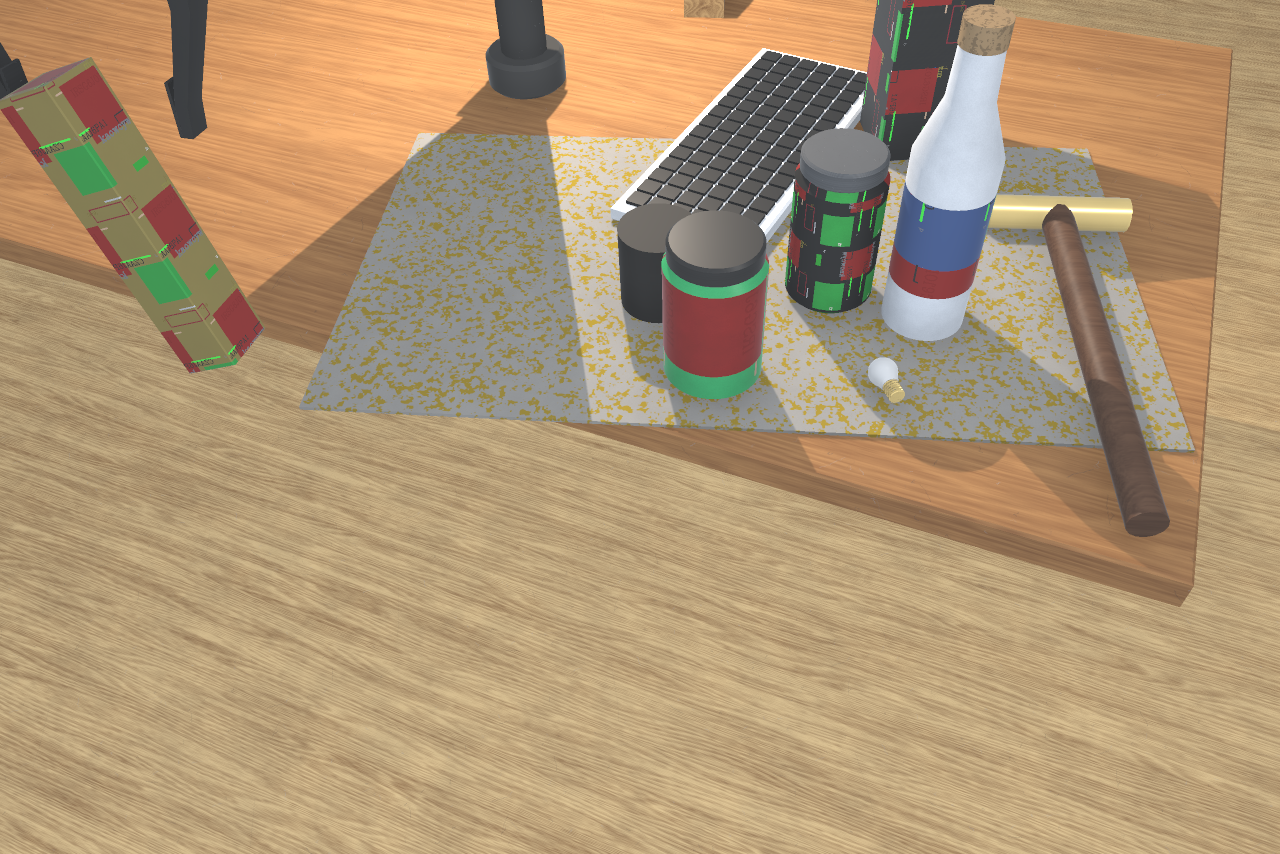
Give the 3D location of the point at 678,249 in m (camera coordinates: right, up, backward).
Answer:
(0.024, 0.112, -0.646)

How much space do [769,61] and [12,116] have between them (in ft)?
2.196

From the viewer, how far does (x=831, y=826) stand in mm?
1170

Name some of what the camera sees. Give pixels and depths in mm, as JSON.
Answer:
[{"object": "hammer", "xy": [1095, 341], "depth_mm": 710}, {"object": "box", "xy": [134, 213], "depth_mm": 591}]

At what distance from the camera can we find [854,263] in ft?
2.410

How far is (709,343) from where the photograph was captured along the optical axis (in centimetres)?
67.2

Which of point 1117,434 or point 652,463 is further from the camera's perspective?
point 652,463

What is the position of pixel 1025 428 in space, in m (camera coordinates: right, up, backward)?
(0.260, -0.001, -0.691)

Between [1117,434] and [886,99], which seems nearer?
[1117,434]

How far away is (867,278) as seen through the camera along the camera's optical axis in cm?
75.6

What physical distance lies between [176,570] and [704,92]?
989mm

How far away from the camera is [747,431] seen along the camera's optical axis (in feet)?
2.300

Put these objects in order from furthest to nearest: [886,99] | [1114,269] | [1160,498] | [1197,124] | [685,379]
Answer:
[1197,124]
[886,99]
[1114,269]
[685,379]
[1160,498]

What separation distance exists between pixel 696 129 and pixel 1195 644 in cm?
94.0

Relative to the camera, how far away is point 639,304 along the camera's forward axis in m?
0.765

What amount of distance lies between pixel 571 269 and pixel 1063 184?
0.428 metres

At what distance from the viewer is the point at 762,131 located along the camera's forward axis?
91.7 cm

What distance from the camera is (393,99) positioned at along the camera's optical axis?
39.86 inches
